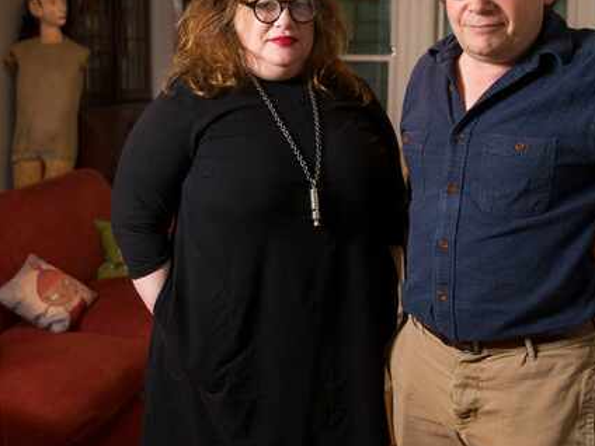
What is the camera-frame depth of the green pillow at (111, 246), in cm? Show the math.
Edges: (105, 219), (107, 279)
True size across the line of sight ~ 24.0 cm
Size in pixels = sqrt((107 - 105)**2 + (279 - 219)**2) = 60 px
Focal length ~ 850 px
Distance from the camera = focal length * true size / size in pixels = 850 * 24.0 / 60 = 340.0 cm
